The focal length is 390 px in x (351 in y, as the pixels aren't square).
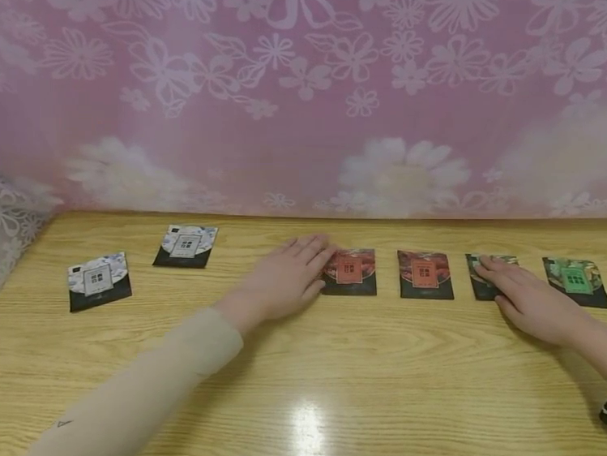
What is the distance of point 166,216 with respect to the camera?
67.9 cm

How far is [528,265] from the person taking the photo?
56.5 cm

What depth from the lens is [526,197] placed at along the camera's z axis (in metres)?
0.545

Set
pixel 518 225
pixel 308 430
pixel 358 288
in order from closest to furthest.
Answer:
pixel 308 430 → pixel 358 288 → pixel 518 225

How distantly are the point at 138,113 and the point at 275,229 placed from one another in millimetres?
272

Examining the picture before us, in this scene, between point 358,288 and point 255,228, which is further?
point 255,228

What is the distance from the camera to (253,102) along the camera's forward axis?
1.412 ft

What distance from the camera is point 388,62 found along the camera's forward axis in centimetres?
38.9

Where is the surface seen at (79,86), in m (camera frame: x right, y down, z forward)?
(-0.235, -0.166, 0.436)

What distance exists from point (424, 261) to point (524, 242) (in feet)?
0.591

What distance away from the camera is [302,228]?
2.149 ft

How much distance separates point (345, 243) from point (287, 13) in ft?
1.167

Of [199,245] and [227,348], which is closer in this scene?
[227,348]

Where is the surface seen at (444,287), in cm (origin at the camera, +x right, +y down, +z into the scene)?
(20.5, 9.7, 55.0)

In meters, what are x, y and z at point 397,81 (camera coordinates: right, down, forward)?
(0.100, -0.173, 0.406)

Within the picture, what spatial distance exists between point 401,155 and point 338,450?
1.291 feet

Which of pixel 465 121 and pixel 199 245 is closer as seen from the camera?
pixel 465 121

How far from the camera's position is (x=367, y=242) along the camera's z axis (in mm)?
607

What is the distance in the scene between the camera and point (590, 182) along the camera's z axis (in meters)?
0.510

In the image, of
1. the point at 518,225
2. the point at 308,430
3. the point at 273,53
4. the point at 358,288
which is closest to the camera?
the point at 273,53

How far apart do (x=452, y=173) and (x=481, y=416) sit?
0.338 metres

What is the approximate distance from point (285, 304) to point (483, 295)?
0.941 feet

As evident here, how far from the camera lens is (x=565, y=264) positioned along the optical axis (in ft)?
1.833
